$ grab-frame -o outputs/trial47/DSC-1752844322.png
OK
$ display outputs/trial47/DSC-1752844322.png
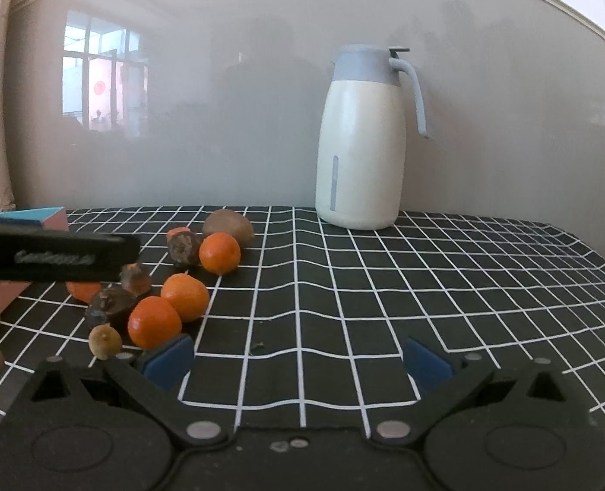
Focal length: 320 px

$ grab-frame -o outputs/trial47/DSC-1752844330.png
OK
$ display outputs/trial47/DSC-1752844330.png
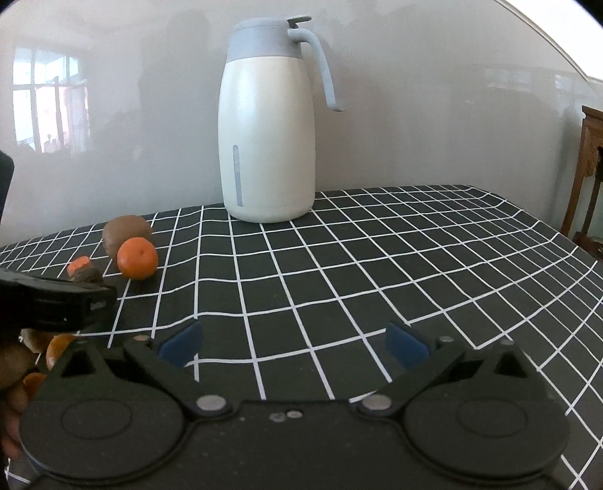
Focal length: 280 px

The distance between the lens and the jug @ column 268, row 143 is 305 mm.
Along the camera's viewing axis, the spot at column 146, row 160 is 389 mm out.
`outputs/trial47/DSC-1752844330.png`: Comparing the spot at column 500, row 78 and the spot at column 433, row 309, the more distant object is the spot at column 500, row 78.
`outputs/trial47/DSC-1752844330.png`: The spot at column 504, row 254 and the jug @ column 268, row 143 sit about 323 mm from each other.
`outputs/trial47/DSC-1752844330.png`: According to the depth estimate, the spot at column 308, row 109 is 311 mm from the camera.
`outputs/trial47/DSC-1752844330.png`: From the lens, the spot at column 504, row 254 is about 285 mm away.
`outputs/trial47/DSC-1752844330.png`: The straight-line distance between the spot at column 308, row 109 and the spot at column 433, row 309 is 264 mm.
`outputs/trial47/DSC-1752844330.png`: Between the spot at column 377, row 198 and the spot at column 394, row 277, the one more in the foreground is the spot at column 394, row 277.
